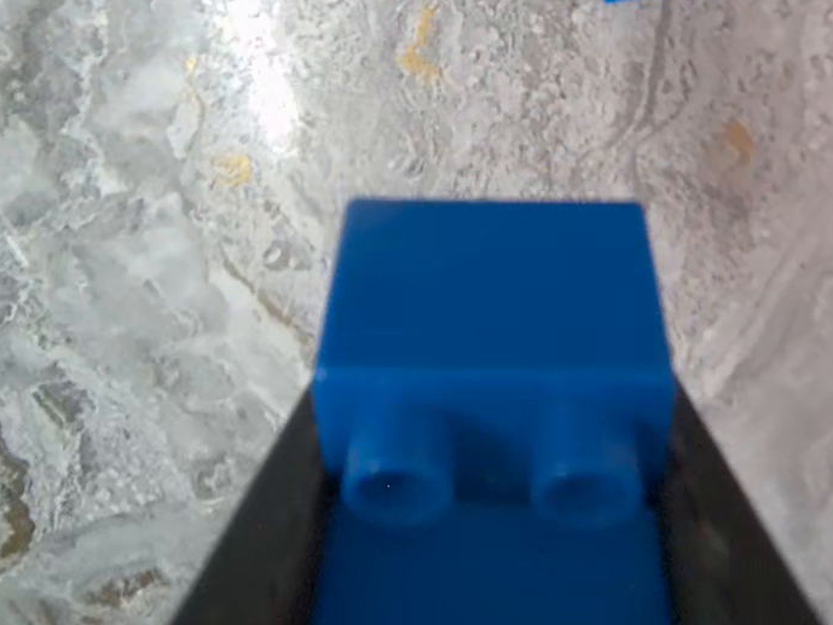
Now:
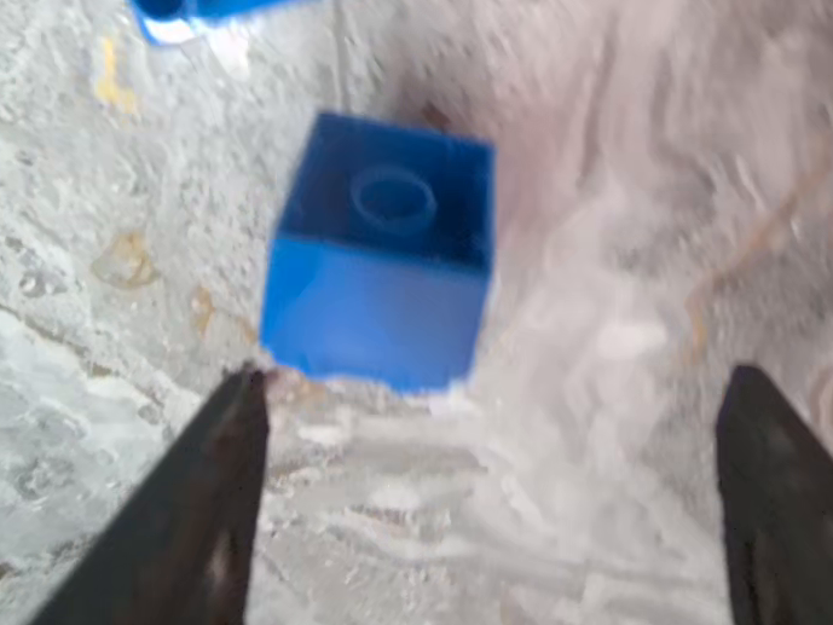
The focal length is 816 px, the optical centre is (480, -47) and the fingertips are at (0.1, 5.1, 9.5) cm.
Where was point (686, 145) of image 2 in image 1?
out of view
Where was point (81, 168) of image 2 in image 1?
[362, 138]
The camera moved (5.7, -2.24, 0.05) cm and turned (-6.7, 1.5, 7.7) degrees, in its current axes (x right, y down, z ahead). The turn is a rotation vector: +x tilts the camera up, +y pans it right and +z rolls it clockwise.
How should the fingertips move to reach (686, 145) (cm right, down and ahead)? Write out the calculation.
Same point in image 1: out of view, so can't triangulate
Estimated depth ≈ 16.1 cm
Right of the camera ≈ 4.1 cm
Down from the camera ≈ 3.5 cm
From the fingertips = (right, down, depth) - fingertips = (4.1, 3.5, 16.1) - (0.1, 5.1, 9.5) = (4.0, -1.6, 6.6) cm
Is that point where the fingertips would close? no
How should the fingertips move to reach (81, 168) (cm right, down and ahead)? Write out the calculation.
Same point in image 1: (362, 138)
Lens distortion: small
Without the rotation = (362, 138) rotated by (6.7, -1.5, -7.7) degrees = (362, 56)
Disparity in x = 362 - 81 = 281 px
Pixels from centre = 362 - 480 = -118 px
Depth = (focal length × move right - pixels from centre × move ahead) / disparity = (816 × 5.7 - (-118) × 0.05) / 281 = (4651.2 - (-5.9)) / 281 = 4657.1 / 281 = 16.6 cm
Right of the camera ≈ -8.1 cm
Down from the camera ≈ 4.1 cm
From the fingertips = (right, down, depth) - fingertips = (-8.1, 4.1, 16.6) - (0.1, 5.1, 9.5) = (-8.2, -1.0, 7.1) cm
Is that point where the fingertips would close? no
